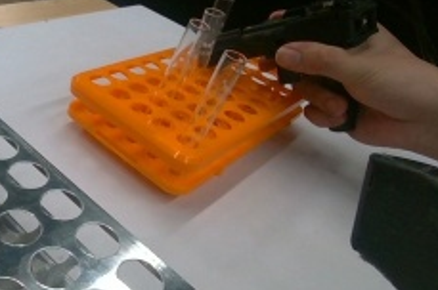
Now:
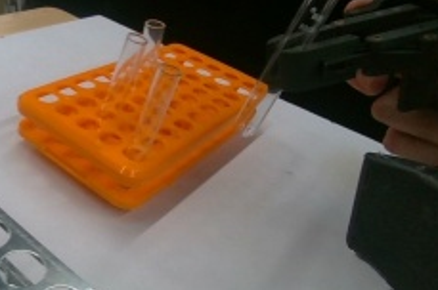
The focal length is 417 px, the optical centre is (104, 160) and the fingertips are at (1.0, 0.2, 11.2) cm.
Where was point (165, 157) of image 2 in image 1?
[217, 146]
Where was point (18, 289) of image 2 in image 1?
[94, 258]
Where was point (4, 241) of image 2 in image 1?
[78, 213]
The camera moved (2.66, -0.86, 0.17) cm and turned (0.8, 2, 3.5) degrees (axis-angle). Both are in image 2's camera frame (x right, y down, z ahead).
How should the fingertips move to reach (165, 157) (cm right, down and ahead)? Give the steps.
Same point in image 1: (217, 146)
Lens distortion: small
Corrected for the turn = (217, 146) rotated by (-0.8, -2, -3.5) degrees = (201, 146)
Parallax in x = 201 − 165 = 36 px
Pixels from centre = 201 − 104 = 97 px
Depth = (focal length × move right − pixels from centre × move ahead) / parallax = (417 × 2.66 − 97 × 0.17) / 36 = (1109.22 − 16.49) / 36 = 1092.73 / 36 = 30.4 cm
Right of the camera = (x − centre x) × depth / focal length = (165 − 104) × 30.4 / 417 = 4.4 cm
Down from the camera = (y − centre y) × depth / focal length = (157 − 160) × 30.4 / 417 = -0.2 cm
Offset = (right, down, depth) − fingertips = (4.4, -0.2, 30.4) − (1.0, 0.2, 11.2) = (3.4, -0.4, 19.2) cm
If I closed now, would that point be between the fingertips? no
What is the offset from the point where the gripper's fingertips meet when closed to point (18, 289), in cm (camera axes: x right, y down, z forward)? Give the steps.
Same point in image 1: (94, 258)
Lens distortion: small
Corrected for the turn = (94, 258) rotated by (-0.8, -2, -3.5) degrees = (86, 265)
Parallax in x = 86 − 18 = 68 px
Pixels from centre = 86 − 104 = -18 px
Depth = (focal length × move right − pixels from centre × move ahead) / parallax = (417 × 2.66 − (-18) × 0.17) / 68 = (1109.22 − (-3.06)) / 68 = 1112.28 / 68 = 16.4 cm
Right of the camera = (x − centre x) × depth / focal length = (18 − 104) × 16.4 / 417 = -3.4 cm
Down from the camera = (y − centre y) × depth / focal length = (289 − 160) × 16.4 / 417 = 5.1 cm
Offset = (right, down, depth) − fingertips = (-3.4, 5.1, 16.4) − (1.0, 0.2, 11.2) = (-4.4, 4.9, 5.2) cm
If I closed now, would that point be between the fingertips? no
